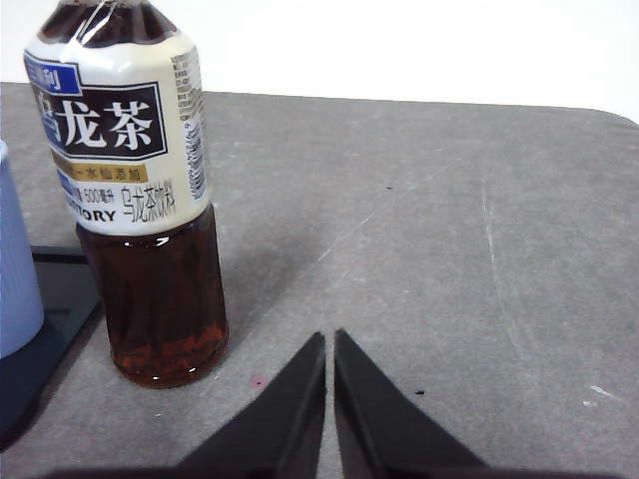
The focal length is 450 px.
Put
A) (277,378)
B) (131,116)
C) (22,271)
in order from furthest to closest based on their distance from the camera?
(22,271), (131,116), (277,378)

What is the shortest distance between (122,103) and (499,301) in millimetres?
265

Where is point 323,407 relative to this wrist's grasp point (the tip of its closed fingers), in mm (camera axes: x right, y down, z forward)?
(-2, 13, -10)

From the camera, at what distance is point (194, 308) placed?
22.6 centimetres

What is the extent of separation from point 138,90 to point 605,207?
17.17 inches

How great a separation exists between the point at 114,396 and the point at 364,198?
27.1 cm

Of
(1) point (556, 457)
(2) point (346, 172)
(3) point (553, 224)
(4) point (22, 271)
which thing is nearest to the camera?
(1) point (556, 457)

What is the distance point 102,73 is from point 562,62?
0.665m

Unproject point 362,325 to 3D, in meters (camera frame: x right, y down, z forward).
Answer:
(0.023, 0.057, 0.291)

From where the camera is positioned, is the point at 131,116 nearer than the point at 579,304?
Yes

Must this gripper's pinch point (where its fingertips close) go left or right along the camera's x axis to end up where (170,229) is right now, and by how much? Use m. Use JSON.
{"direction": "left", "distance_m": 0.069}

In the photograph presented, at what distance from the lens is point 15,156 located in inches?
18.36

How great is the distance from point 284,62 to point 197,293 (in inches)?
19.98

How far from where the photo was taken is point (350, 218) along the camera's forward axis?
39.9 centimetres

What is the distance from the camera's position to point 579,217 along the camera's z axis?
419 millimetres

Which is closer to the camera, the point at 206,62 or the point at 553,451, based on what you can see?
the point at 553,451

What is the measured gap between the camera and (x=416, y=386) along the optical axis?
0.832 feet

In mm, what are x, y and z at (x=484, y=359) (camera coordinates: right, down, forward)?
(95, 73, 272)

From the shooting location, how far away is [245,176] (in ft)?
1.496

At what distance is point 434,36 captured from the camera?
2.049 ft

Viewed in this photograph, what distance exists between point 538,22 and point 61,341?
66.4 cm

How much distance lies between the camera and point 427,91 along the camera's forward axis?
0.669 meters

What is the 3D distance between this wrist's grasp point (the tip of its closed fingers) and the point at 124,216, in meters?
0.110

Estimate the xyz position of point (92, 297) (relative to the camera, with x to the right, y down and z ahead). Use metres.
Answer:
(-0.151, 0.038, 0.290)

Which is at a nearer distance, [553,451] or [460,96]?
[553,451]

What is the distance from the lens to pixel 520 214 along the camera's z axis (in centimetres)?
41.9

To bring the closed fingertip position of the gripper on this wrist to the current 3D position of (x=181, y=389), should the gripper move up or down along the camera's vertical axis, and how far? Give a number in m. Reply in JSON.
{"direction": "down", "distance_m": 0.053}
